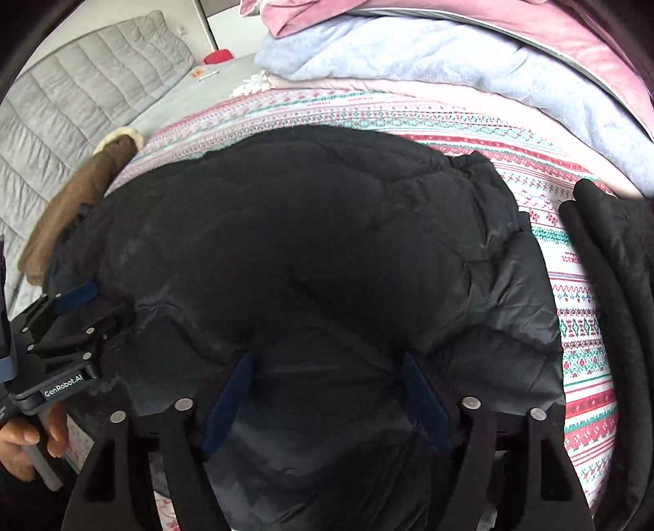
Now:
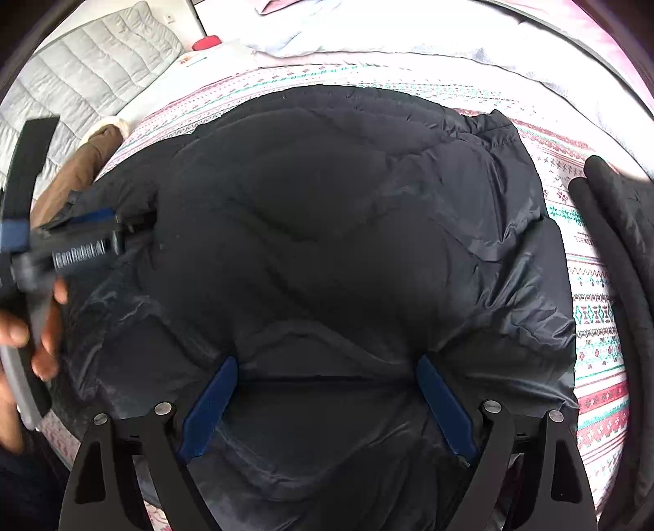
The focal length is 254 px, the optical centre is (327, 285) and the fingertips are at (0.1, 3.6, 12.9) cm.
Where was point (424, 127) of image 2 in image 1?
[413, 161]
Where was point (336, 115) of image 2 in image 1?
[339, 149]
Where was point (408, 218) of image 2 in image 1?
[403, 227]
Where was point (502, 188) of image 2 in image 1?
[483, 206]
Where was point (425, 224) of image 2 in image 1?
[418, 231]
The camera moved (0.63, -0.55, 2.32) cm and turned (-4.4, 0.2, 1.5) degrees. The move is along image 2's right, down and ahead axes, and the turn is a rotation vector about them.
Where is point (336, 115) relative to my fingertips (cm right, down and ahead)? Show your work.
Same point in image 1: (339, 149)
Lens distortion: too large to triangulate
Estimated depth ≈ 13.8 cm
Right of the camera ≈ 0.5 cm
Down from the camera ≈ -11.0 cm
Offset = (right, down, depth) - fingertips = (0.5, -11.0, 13.8) - (0.1, 3.6, 12.9) = (0.4, -14.6, 0.9) cm
Between the fingers? no
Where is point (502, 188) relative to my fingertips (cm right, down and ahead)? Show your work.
Same point in image 1: (483, 206)
Lens distortion: too large to triangulate
Estimated depth ≈ 11.9 cm
Right of the camera ≈ 10.7 cm
Down from the camera ≈ -5.9 cm
Offset = (right, down, depth) - fingertips = (10.7, -5.9, 11.9) - (0.1, 3.6, 12.9) = (10.6, -9.5, -1.0) cm
Between the fingers? no
